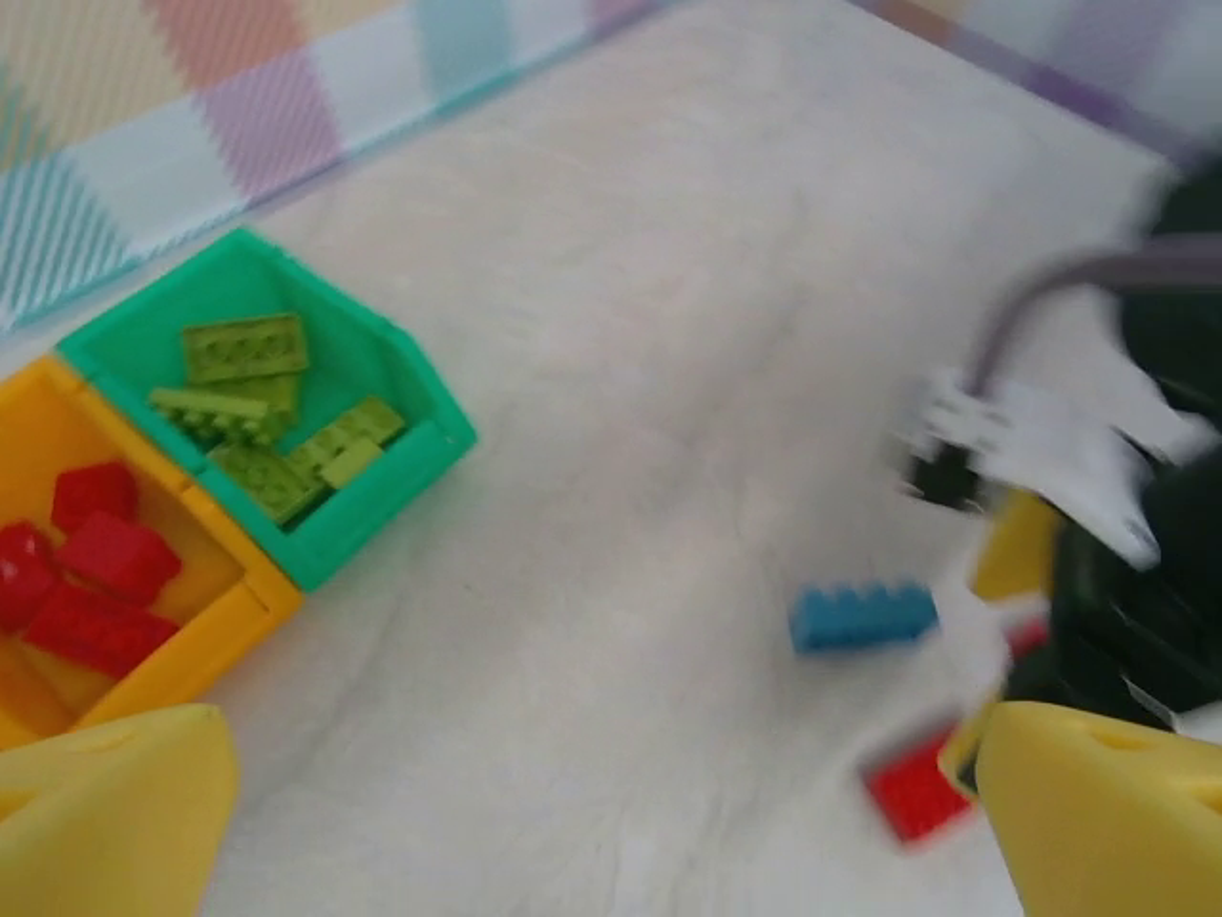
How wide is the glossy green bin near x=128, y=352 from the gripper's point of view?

About 11.8 centimeters

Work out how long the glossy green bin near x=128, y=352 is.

About 18.4 centimeters

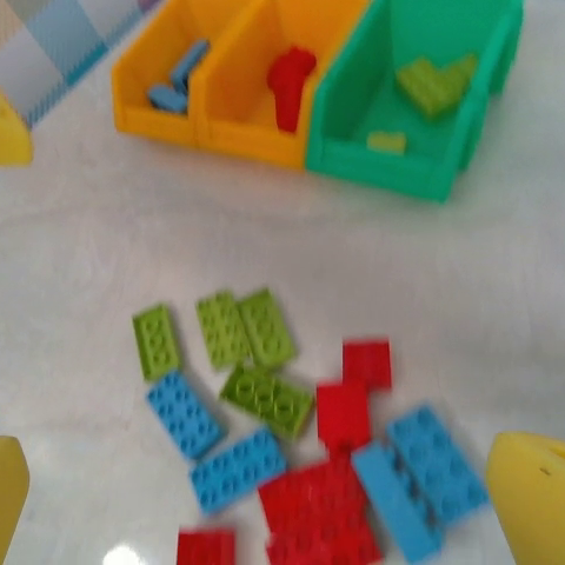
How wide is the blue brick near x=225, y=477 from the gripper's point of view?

About 3.0 centimeters

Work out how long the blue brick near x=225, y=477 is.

About 6.2 centimeters

